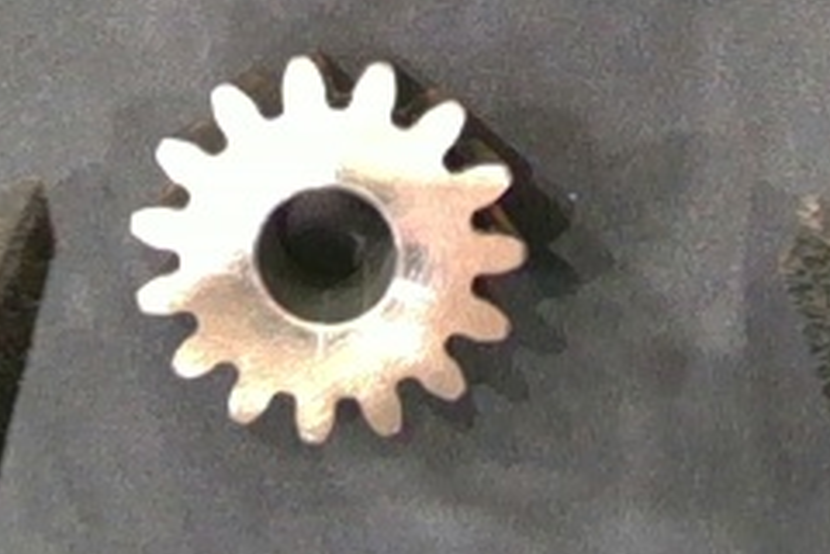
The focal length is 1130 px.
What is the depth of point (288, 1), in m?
0.137
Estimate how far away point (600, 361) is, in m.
0.147
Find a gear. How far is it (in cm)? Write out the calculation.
Location: (330, 244)
Edge pixels: (312, 59), (343, 397)
Size in pixels = √((343 - 312)² + (397 - 59)²) = 339 px
Real size ≈ 3.6 cm
Distance from the camera = focal length × real size / size in pixels = 1130 × 3.6 / 339 = 12.0 cm
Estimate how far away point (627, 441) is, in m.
0.150
